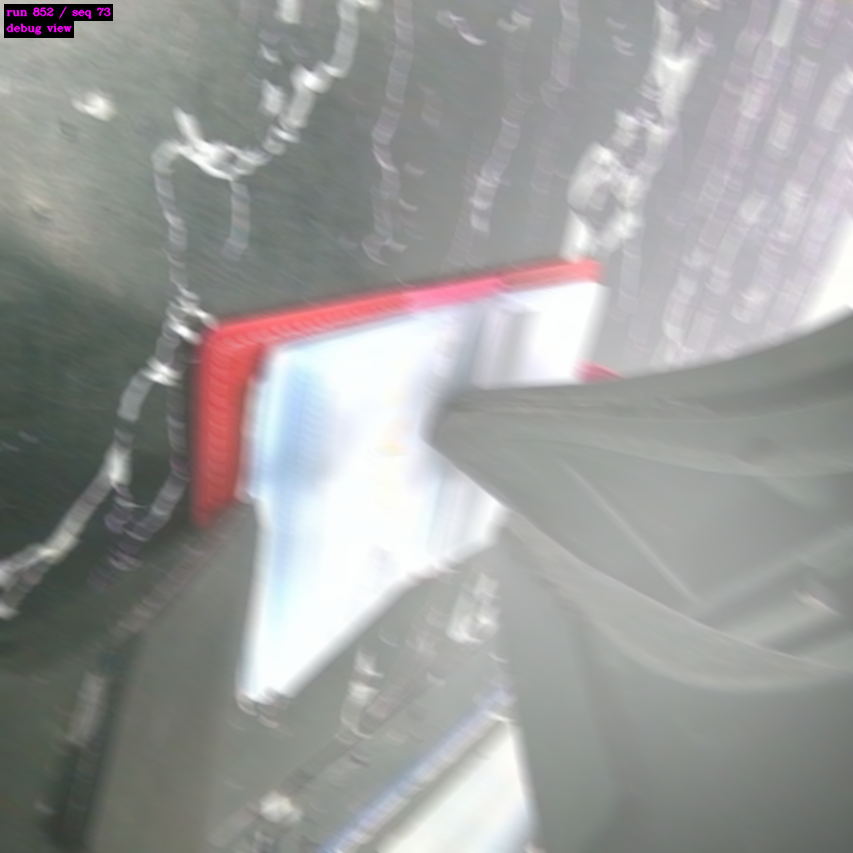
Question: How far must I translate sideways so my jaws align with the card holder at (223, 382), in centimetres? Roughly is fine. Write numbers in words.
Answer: left: three centimetres

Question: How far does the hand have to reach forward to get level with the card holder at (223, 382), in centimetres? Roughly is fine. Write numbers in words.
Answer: one centimetre

